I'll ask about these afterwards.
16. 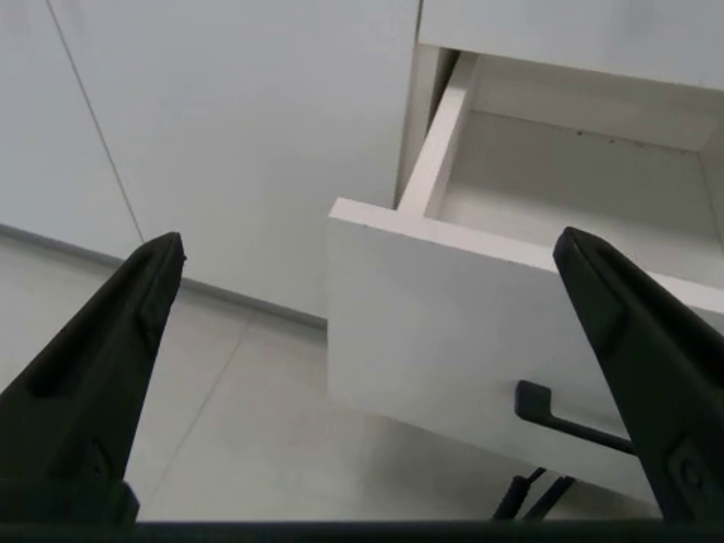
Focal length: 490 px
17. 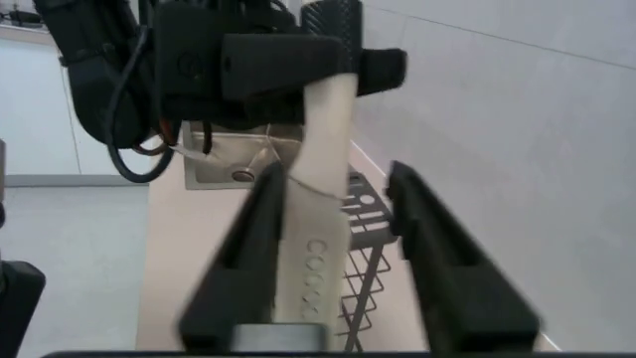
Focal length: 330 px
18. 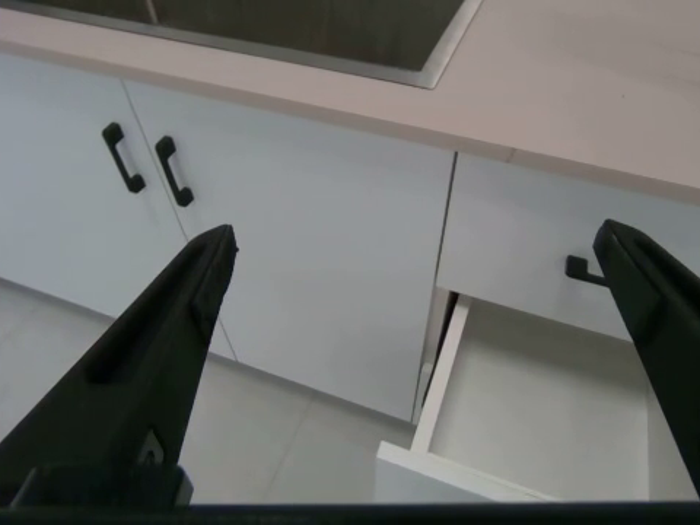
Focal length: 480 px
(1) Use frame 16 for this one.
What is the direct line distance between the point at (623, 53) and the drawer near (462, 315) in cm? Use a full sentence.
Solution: The distance of the point at (623, 53) from the drawer near (462, 315) is about 25 centimetres.
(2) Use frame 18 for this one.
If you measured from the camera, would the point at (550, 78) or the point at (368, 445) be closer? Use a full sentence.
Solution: Out of the point at (550, 78) and the point at (368, 445), closest to the camera is the point at (550, 78).
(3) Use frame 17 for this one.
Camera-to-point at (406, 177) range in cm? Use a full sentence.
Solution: The picture puts the point at (406, 177) at a depth of 11 centimetres.
